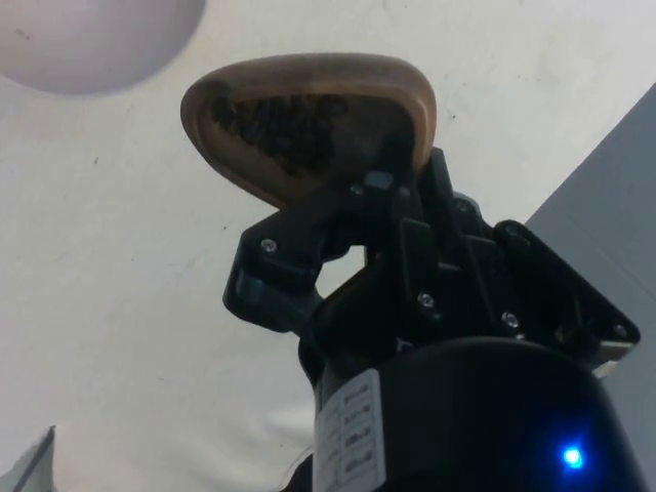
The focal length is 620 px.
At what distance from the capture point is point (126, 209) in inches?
17.45

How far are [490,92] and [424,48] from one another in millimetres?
98

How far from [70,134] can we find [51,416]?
30.4cm

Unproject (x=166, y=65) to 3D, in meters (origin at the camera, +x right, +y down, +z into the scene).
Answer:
(-0.082, -0.096, 0.313)

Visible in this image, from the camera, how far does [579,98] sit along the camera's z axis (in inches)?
23.83

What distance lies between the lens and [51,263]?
446 mm

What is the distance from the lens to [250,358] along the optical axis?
66.2 centimetres

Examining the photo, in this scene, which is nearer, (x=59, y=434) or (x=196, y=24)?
(x=196, y=24)

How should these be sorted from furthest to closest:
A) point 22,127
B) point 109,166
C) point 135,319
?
point 135,319 > point 109,166 > point 22,127

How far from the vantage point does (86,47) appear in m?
0.317

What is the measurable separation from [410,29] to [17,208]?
29.2 centimetres

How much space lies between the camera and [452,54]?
0.485 metres

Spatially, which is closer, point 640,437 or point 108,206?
point 108,206

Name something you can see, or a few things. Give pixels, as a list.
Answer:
- cup (306,117)

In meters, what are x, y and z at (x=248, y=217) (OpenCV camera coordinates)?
(-0.066, -0.032, 0.508)

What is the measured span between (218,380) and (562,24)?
47.1cm

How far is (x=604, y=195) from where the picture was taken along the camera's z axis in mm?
1242

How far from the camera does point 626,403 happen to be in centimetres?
117.4
